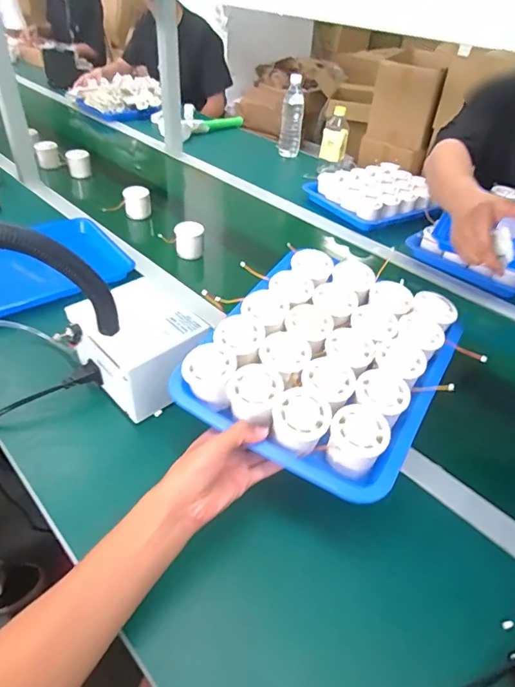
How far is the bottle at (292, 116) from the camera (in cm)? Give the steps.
Edge pixels: (297, 73), (287, 158)
True span ~ 26.3 cm
Apparent span = sqrt((297 - 287)**2 + (158 - 73)**2) = 86 px
Focal length ~ 460 px
Distance from the camera = focal length * true span / apparent span = 460 * 26.3 / 86 = 140.7 cm
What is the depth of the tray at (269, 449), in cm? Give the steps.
Edge pixels: (174, 369), (399, 471)
True span ~ 29.8 cm
Apparent span = sqrt((399 - 174)**2 + (471 - 369)**2) = 247 px
Distance from the camera = focal length * true span / apparent span = 460 * 29.8 / 247 = 55.5 cm
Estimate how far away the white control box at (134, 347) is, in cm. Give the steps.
Edge pixels: (68, 305), (161, 411)
True span ~ 19.8 cm
Apparent span = sqrt((161 - 68)**2 + (411 - 305)**2) = 141 px
Distance from the camera = focal length * true span / apparent span = 460 * 19.8 / 141 = 64.6 cm
